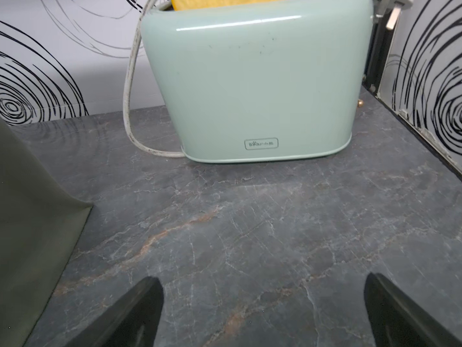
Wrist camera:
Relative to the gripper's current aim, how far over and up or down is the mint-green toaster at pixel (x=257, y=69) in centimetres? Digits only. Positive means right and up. [-1, 7]
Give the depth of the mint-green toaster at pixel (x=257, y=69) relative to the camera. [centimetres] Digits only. 20
